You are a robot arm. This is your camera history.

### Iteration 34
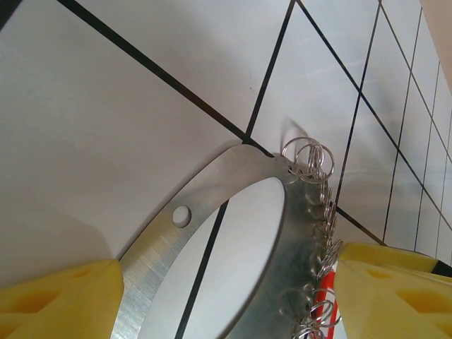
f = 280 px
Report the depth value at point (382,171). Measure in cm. 25.8 cm

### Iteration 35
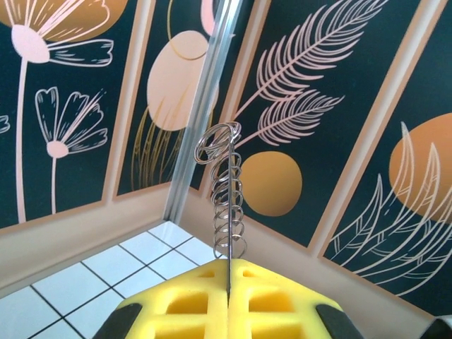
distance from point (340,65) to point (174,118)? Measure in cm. 42.2 cm
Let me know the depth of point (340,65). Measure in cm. 62.3 cm

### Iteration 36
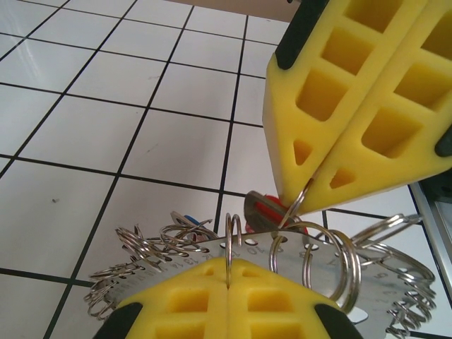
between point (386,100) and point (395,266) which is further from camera Point (395,266)
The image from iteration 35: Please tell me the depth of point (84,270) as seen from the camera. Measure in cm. 57.6 cm
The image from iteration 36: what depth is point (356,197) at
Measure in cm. 7.0 cm
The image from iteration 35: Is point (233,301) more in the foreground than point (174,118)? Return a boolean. True
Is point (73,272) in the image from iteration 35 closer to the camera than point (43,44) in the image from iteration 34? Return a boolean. False
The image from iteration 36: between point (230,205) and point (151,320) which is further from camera Point (230,205)
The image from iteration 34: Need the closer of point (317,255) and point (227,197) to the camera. Point (227,197)
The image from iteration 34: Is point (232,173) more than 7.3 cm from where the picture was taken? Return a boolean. True
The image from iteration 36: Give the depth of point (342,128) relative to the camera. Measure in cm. 6.8 cm
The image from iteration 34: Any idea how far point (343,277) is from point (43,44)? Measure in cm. 11.7 cm
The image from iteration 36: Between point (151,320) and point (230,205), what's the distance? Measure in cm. 20.2 cm
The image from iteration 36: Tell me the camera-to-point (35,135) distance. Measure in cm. 28.3 cm
